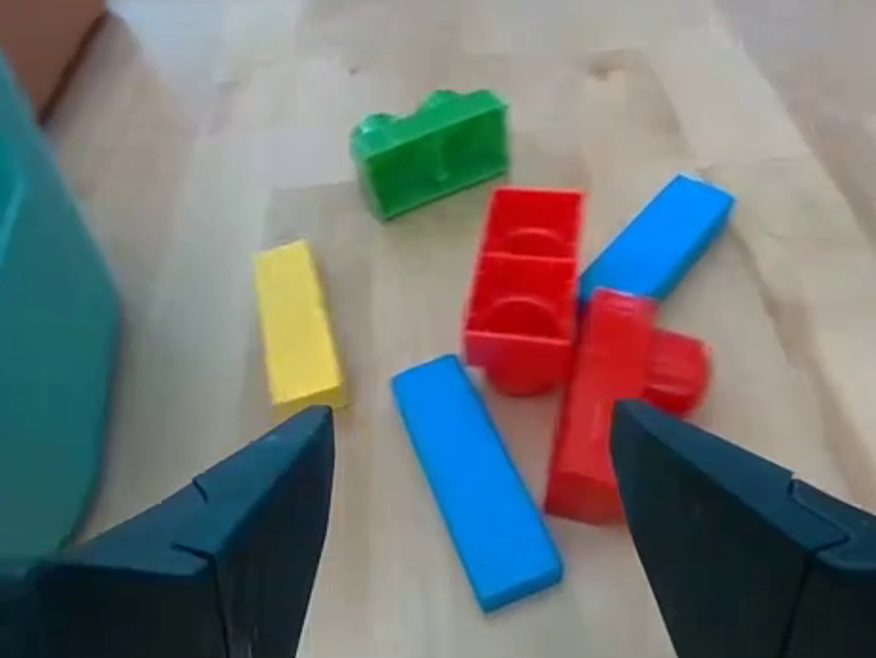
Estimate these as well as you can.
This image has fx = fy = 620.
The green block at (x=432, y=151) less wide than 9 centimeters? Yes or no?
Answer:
yes
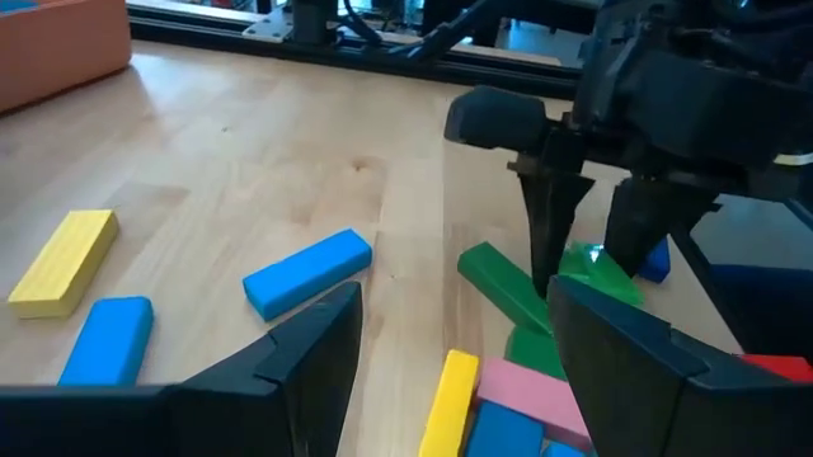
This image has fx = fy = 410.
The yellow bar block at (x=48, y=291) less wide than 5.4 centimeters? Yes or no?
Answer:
yes
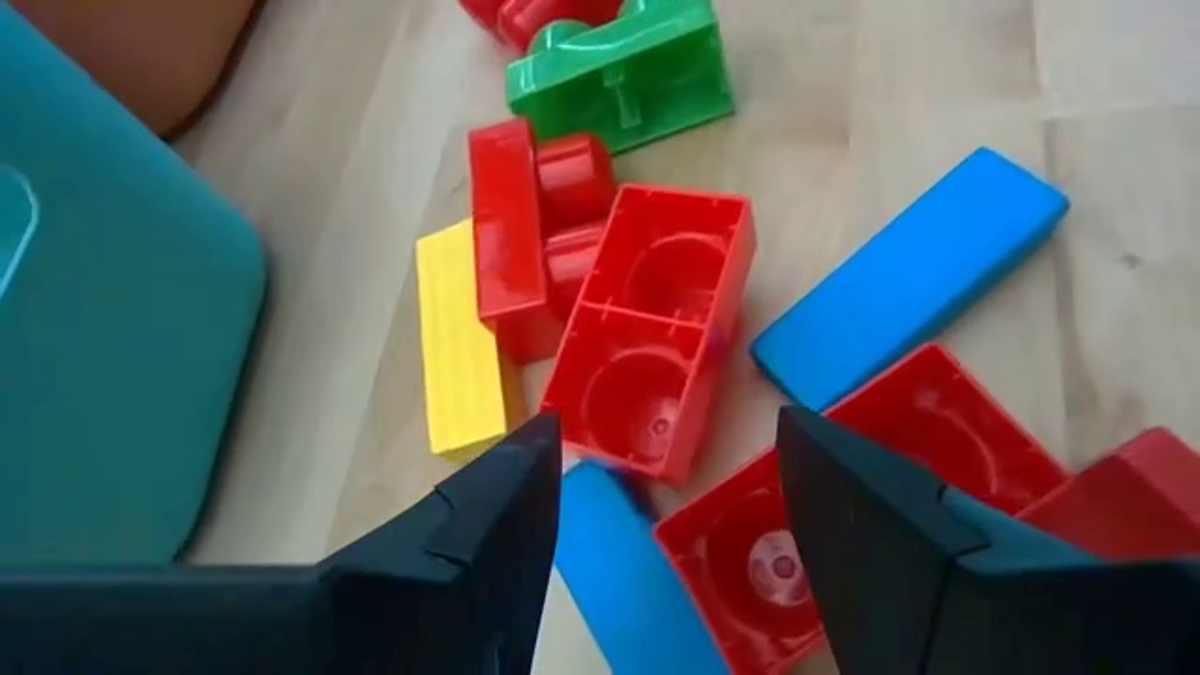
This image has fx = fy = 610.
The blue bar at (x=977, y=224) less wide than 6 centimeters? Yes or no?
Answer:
yes
